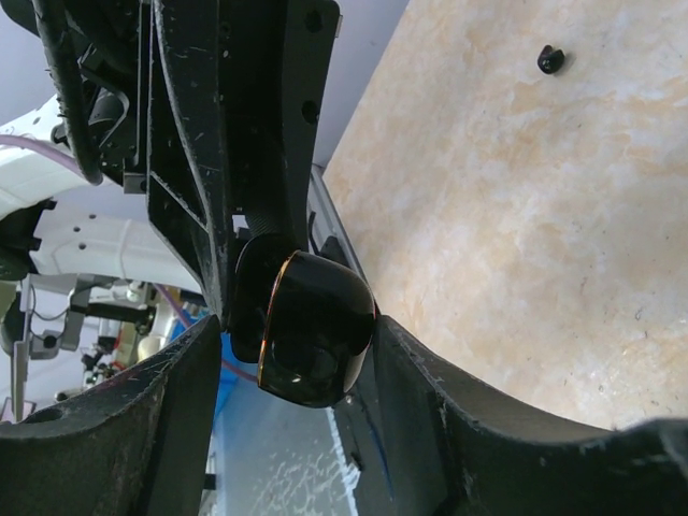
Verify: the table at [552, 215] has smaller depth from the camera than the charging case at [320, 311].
no
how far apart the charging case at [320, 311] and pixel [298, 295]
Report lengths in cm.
About 0.8 cm.
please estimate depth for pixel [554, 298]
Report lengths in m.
Close to 0.317 m.
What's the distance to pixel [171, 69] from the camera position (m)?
Somewhere near 0.156 m.
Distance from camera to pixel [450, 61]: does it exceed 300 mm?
yes
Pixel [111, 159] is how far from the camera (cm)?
29.0 cm, roughly.
